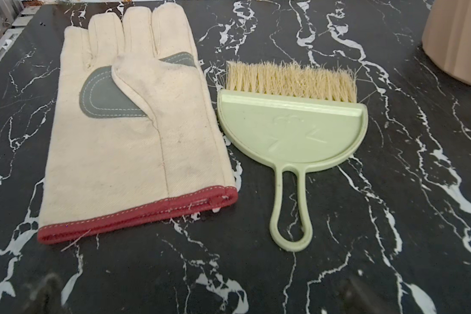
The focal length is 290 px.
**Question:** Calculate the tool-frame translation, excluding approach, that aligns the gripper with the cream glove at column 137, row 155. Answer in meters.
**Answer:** left: 0.046 m; down: 0.020 m

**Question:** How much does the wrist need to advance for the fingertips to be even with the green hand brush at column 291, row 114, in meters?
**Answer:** 0.150 m

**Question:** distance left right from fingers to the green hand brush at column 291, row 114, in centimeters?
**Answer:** right: 7.3 cm

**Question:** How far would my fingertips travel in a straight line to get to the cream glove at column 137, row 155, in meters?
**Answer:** 0.128 m

